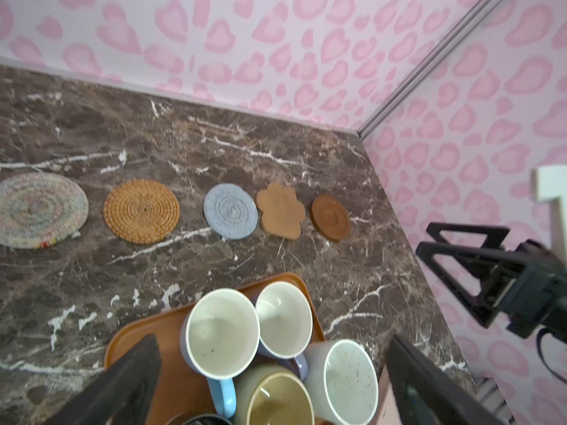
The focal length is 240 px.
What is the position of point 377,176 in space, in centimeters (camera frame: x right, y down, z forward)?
(28.9, -10.5, 76.0)

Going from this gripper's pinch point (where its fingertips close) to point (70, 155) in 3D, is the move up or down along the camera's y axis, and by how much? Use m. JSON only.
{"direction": "up", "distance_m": 0.134}

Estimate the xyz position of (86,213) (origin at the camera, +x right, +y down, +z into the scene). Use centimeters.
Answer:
(-28.2, 0.1, 32.4)

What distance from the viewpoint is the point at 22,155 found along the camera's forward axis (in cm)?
32.1

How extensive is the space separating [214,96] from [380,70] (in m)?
0.455

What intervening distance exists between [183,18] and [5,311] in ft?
1.594

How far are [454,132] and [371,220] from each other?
1.011ft

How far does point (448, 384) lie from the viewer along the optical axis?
7.0 cm

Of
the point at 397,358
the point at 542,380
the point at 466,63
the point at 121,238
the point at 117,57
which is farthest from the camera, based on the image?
the point at 466,63

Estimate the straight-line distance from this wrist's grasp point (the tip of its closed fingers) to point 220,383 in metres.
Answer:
0.202

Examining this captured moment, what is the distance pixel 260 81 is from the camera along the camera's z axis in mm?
581

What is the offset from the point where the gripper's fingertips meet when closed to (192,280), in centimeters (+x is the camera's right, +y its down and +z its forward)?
(-13.6, 4.8, 26.7)

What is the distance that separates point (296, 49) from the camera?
54.0 centimetres

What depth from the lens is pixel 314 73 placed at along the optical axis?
61.2 cm

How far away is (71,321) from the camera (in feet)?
0.896

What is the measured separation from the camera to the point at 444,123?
67.4 cm

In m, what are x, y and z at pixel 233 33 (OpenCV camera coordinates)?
(-0.102, -0.335, 0.472)

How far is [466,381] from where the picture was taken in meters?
0.556

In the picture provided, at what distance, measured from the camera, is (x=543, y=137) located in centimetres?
52.7

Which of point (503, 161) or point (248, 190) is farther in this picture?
point (503, 161)

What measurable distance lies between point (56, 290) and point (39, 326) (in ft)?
0.127

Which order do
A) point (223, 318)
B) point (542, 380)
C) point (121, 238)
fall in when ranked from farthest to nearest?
point (542, 380) > point (121, 238) > point (223, 318)

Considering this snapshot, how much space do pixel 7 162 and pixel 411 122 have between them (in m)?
0.905

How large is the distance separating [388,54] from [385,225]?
1.369ft

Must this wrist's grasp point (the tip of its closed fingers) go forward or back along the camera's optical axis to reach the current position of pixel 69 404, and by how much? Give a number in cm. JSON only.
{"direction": "back", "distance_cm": 3.5}

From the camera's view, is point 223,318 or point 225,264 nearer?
point 223,318

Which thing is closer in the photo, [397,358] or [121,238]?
[397,358]
